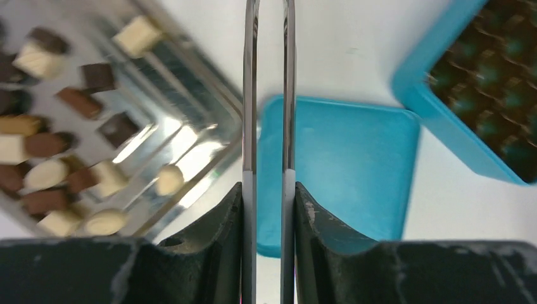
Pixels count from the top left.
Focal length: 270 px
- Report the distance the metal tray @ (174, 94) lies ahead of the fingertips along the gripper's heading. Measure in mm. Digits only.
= 151
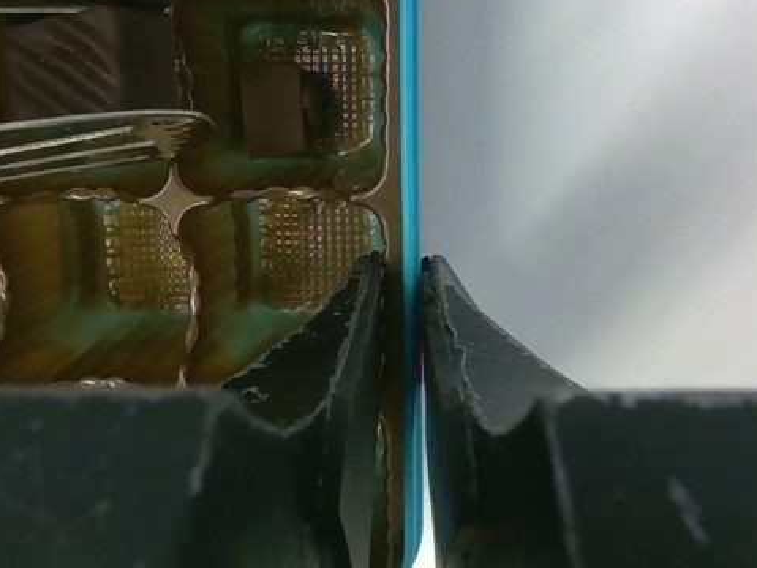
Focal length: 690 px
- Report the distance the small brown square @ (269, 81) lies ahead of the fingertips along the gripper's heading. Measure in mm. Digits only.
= 44
